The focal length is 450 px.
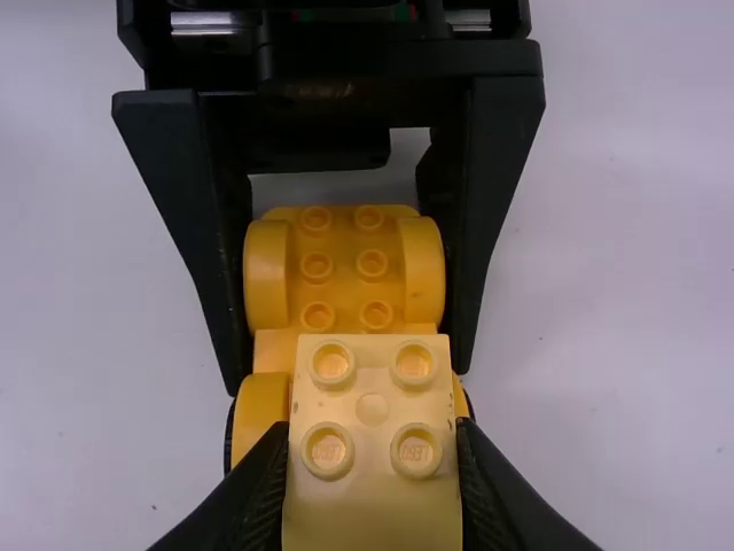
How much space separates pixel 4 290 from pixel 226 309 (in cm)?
10.0

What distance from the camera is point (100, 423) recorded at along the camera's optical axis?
0.444ft

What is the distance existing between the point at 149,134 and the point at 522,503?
0.10m

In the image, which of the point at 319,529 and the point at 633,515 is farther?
the point at 633,515

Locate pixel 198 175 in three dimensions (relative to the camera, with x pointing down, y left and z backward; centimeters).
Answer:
(-2.4, 3.9, -10.3)

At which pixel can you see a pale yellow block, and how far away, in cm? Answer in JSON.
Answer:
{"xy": [369, 406], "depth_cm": 8.9}

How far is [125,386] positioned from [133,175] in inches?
3.45

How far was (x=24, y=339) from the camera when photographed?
5.82 inches

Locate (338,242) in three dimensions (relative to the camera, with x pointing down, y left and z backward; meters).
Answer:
(-0.011, 0.009, -0.133)

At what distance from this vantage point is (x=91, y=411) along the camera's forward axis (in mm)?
137

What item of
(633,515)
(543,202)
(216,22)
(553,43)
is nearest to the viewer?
(216,22)

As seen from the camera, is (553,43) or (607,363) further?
(553,43)

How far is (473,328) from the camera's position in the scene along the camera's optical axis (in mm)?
129

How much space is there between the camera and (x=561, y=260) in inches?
6.35

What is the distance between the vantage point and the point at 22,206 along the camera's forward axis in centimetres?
17.3

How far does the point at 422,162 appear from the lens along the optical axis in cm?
15.7

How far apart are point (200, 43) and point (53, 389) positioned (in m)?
0.11

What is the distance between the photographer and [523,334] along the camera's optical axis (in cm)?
14.8
